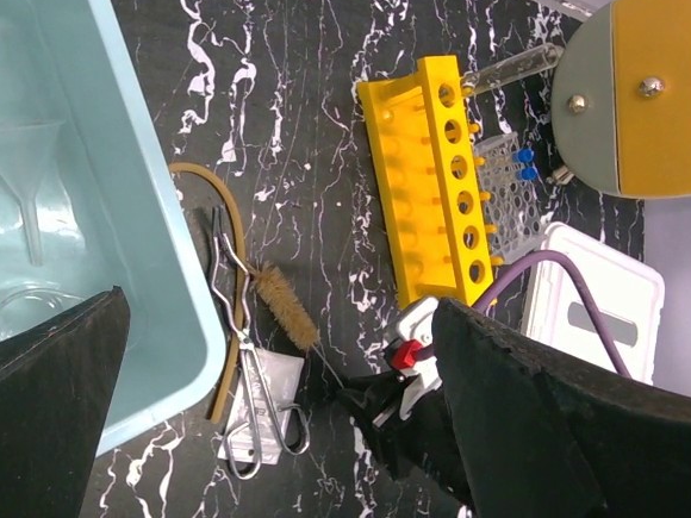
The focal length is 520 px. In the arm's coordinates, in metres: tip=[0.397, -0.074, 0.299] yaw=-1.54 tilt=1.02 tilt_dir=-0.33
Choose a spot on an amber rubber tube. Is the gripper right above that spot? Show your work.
Amber rubber tube: at (217, 411)
Going straight down, the gripper lands at: (97, 275)
Gap right in the image ≈ 0.098 m
Gap up in the image ≈ -0.115 m
Image right, in the arm's axes = (cos(yaw), sin(yaw)) = (cos(-1.54), sin(-1.54)) = (0.031, -1.000)
Image up, in the arm's axes = (-sin(yaw), cos(yaw)) = (1.000, 0.031)
Move = gap right × image right + gap up × image up = 0.098 × (0.031, -1.000) + (-0.115) × (1.000, 0.031) = (-0.112, -0.102) m
Goal = tip + move = (0.397, -0.074) + (-0.112, -0.102) = (0.285, -0.176) m
Distance to move = √((-0.112)² + (-0.102)²) = 0.151 m
Lined up (within 0.02 m)? 0.151 ≥ 0.02, so no
